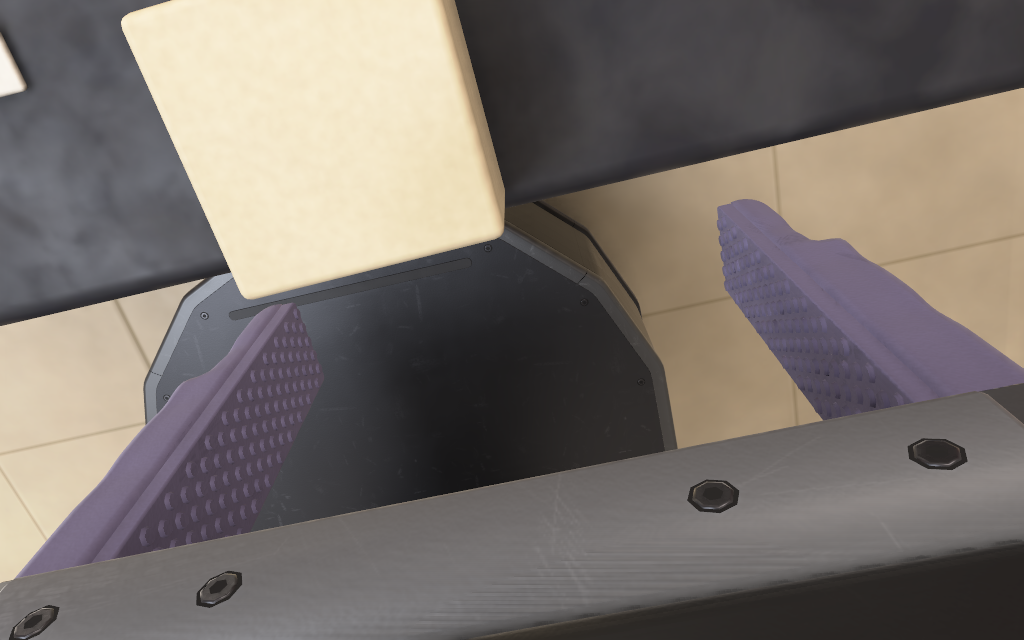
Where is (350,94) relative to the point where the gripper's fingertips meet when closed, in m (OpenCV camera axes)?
(-0.052, -0.066, 0.041)

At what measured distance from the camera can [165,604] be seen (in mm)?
72

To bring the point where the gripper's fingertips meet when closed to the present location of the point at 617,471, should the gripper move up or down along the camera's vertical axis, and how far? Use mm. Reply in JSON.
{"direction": "down", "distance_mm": 22}

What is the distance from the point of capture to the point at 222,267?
0.316m

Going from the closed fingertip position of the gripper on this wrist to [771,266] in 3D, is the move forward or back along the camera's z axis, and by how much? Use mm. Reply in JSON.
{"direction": "back", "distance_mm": 47}

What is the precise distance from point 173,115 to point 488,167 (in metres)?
0.104

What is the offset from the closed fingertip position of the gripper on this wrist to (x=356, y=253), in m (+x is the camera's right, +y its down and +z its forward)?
(-0.055, -0.017, 0.063)

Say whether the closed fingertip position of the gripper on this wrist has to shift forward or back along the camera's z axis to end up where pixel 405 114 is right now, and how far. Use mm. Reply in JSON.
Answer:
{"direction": "forward", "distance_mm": 43}

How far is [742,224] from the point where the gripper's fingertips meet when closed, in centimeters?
6.1

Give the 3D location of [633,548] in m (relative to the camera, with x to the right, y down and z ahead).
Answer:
(0.011, 0.021, 0.063)

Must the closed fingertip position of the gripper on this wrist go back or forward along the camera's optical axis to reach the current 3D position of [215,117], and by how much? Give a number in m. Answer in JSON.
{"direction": "forward", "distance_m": 0.044}

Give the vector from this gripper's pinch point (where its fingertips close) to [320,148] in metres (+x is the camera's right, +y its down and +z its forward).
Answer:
(-0.063, -0.051, 0.048)

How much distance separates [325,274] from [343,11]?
0.287 feet

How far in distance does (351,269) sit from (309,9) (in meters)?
0.085

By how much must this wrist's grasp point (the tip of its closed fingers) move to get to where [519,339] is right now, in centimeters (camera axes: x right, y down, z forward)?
(0.8, 2.6, 53.2)

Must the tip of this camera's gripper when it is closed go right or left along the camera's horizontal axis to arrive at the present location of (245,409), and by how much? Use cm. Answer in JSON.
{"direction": "left", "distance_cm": 5.5}

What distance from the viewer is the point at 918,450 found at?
6.6 centimetres

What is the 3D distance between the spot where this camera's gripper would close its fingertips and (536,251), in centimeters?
49.8

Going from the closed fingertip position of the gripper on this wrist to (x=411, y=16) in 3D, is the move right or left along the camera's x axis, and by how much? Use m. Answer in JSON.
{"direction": "left", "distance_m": 0.031}

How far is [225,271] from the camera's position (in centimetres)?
32.0
